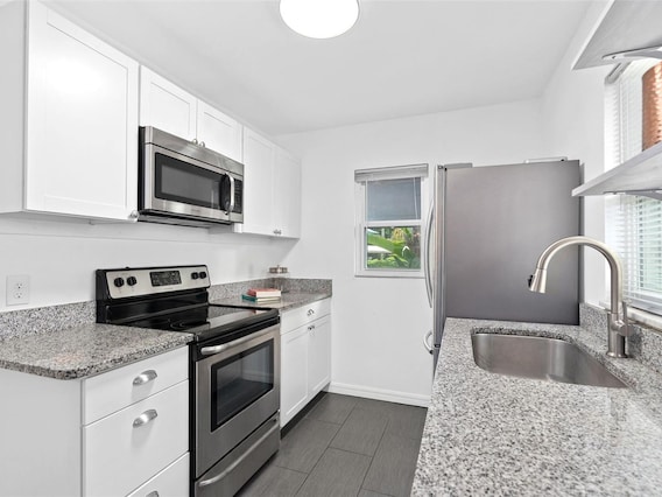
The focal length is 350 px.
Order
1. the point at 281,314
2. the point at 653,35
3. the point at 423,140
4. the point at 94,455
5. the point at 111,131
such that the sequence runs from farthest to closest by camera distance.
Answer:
1. the point at 423,140
2. the point at 281,314
3. the point at 111,131
4. the point at 94,455
5. the point at 653,35

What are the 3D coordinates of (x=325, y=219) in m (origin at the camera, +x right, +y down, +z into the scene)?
(-0.05, -0.27, 3.36)

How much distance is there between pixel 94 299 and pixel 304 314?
1402mm

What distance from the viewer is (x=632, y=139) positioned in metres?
1.41

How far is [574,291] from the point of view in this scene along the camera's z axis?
1787 mm

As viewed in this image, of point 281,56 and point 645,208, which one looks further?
point 281,56

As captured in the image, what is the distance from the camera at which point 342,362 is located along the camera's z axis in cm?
325

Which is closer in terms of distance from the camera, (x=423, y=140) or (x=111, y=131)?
(x=111, y=131)

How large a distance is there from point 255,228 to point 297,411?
1.39 metres

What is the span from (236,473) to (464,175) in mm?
2012

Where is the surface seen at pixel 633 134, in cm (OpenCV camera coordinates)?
(120, -45, 141)

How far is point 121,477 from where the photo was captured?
4.12 feet

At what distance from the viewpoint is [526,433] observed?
66cm

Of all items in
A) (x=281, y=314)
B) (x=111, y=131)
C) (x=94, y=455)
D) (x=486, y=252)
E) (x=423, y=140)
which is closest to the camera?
(x=94, y=455)

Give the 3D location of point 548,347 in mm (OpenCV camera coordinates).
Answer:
(950, 431, 1543)

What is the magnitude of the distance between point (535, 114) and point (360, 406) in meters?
2.73

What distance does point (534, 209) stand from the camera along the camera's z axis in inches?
73.7

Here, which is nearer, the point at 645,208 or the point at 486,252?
the point at 645,208

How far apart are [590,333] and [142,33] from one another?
2.67m

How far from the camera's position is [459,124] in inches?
116

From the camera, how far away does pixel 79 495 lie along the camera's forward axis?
44.6 inches

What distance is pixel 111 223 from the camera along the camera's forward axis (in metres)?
1.89

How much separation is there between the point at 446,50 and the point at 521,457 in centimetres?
215
